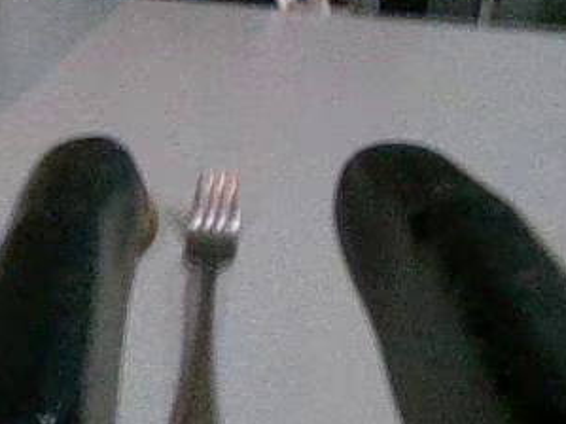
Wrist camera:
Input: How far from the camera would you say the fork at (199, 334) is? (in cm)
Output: From the viewpoint of this photo, the fork at (199, 334) is 29.4 centimetres away.
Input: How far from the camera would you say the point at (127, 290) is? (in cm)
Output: From the viewpoint of this photo, the point at (127, 290) is 8.1 centimetres away.
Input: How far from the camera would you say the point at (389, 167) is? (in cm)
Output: From the viewpoint of this photo, the point at (389, 167) is 9.6 centimetres away.
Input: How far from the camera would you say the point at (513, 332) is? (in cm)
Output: From the viewpoint of this photo, the point at (513, 332) is 6.8 centimetres away.
